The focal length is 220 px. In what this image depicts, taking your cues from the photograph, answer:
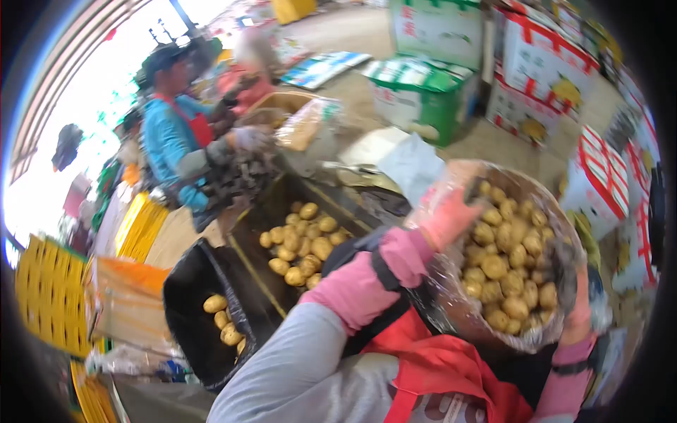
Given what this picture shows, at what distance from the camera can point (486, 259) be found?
1.545ft

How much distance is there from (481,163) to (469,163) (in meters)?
0.038

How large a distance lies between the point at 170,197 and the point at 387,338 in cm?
101.7

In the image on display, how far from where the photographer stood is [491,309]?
1.379ft

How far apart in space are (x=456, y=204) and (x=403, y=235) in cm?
9.7

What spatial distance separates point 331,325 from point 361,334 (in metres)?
0.155

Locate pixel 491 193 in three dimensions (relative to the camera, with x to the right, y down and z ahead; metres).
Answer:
(0.472, -0.073, 0.529)

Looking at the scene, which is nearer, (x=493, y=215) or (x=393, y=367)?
(x=393, y=367)

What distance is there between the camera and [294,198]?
971mm

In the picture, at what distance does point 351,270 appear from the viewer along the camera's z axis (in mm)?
322

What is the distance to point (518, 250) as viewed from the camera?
42.3 cm

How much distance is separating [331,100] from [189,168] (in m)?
0.652

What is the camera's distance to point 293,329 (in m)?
0.252

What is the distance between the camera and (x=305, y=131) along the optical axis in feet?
2.444

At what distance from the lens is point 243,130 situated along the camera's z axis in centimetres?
60.3

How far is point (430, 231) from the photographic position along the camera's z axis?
0.292 m

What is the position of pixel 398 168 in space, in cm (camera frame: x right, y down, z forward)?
(24.3, -18.7, 79.8)

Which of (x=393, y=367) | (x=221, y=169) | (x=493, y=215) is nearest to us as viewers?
(x=393, y=367)

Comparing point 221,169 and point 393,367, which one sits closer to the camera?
point 393,367

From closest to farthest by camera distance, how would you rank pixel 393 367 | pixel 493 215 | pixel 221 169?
pixel 393 367
pixel 493 215
pixel 221 169

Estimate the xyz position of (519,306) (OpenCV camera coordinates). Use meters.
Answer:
(0.460, 0.223, 0.355)

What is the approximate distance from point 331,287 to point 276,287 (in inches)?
30.69
